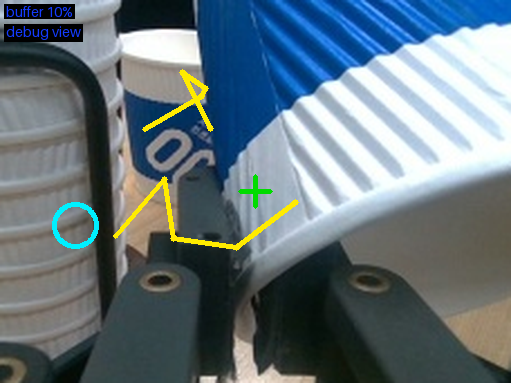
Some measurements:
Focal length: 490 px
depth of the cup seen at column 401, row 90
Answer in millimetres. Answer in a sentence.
The camera is separated from the cup seen at column 401, row 90 by 79 millimeters.
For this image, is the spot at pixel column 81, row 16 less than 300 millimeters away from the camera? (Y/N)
Y
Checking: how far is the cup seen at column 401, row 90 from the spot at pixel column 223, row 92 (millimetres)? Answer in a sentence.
The Euclidean distance from the cup seen at column 401, row 90 to the spot at pixel column 223, row 92 measures 40 millimeters.
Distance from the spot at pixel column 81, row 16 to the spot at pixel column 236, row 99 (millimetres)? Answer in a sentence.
Going straight from the spot at pixel column 236, row 99 to the spot at pixel column 81, row 16 covers 58 millimeters.
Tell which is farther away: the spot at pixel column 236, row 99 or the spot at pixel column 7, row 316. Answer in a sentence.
Checking the spot at pixel column 236, row 99 against the spot at pixel column 7, row 316, the farther from the camera turns out to be the spot at pixel column 7, row 316.
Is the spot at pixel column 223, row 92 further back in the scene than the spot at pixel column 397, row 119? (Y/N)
Y
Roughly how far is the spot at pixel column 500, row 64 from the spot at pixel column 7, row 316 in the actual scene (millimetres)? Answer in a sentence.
The estimated distance from the spot at pixel column 7, row 316 to the spot at pixel column 500, row 64 is 153 millimeters.
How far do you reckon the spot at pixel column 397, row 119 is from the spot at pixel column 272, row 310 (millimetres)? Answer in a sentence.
Measured in 3D, the distance from the spot at pixel column 397, row 119 to the spot at pixel column 272, row 310 is 38 millimeters.
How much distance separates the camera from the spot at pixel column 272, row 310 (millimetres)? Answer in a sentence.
The spot at pixel column 272, row 310 appears at a camera distance of 85 millimeters.
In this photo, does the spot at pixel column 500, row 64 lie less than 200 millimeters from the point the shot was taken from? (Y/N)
Y
